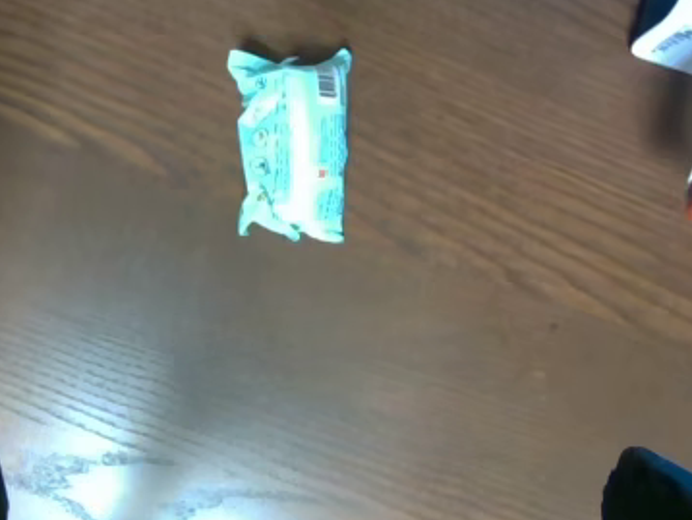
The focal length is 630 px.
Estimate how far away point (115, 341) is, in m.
0.419
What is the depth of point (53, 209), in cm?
41.2
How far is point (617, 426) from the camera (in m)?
0.457
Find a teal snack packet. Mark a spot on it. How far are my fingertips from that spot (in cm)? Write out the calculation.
Where the fingertips would meet: at (292, 479), depth ≈ 9.5 cm
Teal snack packet: at (294, 95), depth ≈ 38.4 cm
Forward = object depth − fingertip depth = 38.4 − 9.5 = 28.9 cm
Right of the fingertips ≈ -0.2 cm
Down from the fingertips ≈ -13.3 cm
Distance = √(forward² + right² + down²) = √(28.9² + (-0.2)² + (-13.3)²) = 31.8 cm
